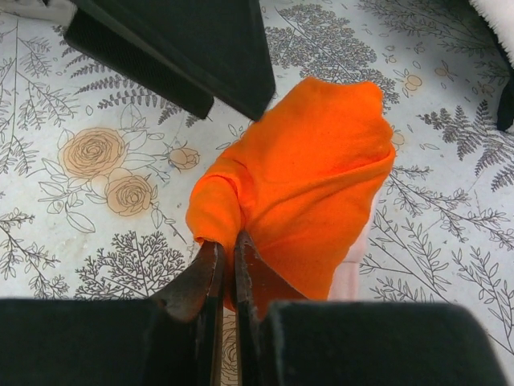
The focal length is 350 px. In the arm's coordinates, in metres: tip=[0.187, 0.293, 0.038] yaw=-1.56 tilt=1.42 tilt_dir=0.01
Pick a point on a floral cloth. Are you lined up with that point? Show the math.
Floral cloth: at (49, 161)
Going straight down, the gripper lands at: (229, 239)
Gap right in the image ~ -0.111 m
Gap up in the image ~ 0.067 m
Image right, in the arm's axes = (cos(yaw), sin(yaw)) = (cos(-1.56), sin(-1.56)) = (0.011, -1.000)
Image up, in the arm's axes = (-sin(yaw), cos(yaw)) = (1.000, 0.011)
Move = gap right * image right + gap up * image up = -0.111 * (0.011, -1.000) + 0.067 * (1.000, 0.011) = (0.066, 0.112) m
Target = tip + move = (0.187, 0.293) + (0.066, 0.112) = (0.253, 0.405) m
Length of the move = sqrt(0.066**2 + 0.112**2) = 0.130 m
Lined up (within 0.02 m)? 0.130 >= 0.02, so no
